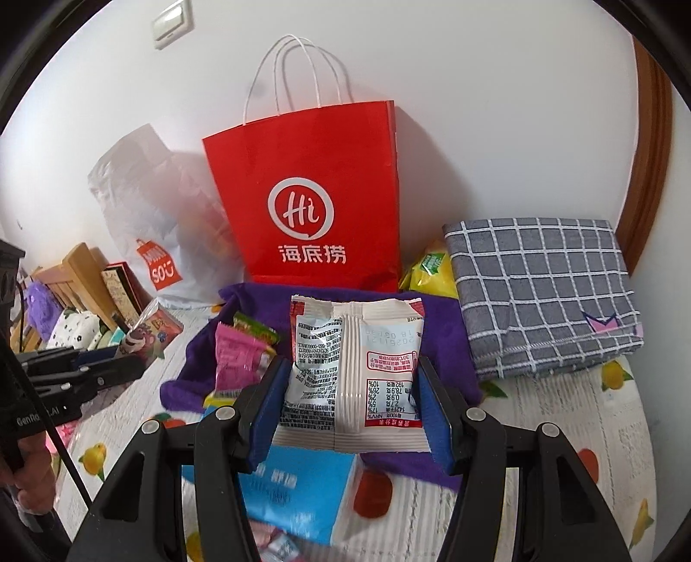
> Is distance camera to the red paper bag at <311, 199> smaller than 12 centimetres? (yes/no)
no
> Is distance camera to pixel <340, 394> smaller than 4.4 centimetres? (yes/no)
no
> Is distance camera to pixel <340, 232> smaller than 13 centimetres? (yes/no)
no
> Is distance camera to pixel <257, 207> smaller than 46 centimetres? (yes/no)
yes
